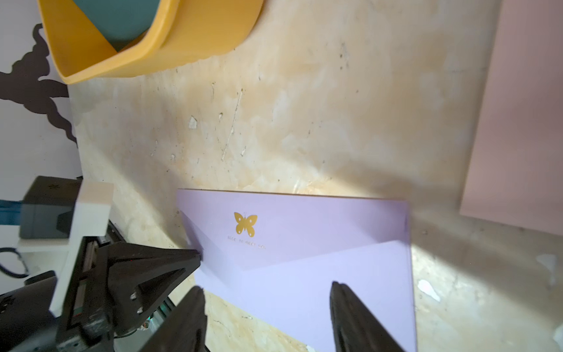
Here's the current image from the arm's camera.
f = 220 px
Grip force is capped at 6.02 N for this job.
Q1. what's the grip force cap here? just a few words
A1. 6.02 N

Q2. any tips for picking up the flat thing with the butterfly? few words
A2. Pinch an edge gently, don't crease it

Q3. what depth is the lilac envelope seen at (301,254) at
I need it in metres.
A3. Around 0.157 m

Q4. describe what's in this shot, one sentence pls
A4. A gripper's dark fingers are at a flat lilac item with a small gold butterfly on it, on a worn beige surface with a yellow-orange container and a flat pinkish item near the edges.

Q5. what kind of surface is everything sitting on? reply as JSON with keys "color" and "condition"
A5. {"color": "beige", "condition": "worn, with scuffs and pale chips"}

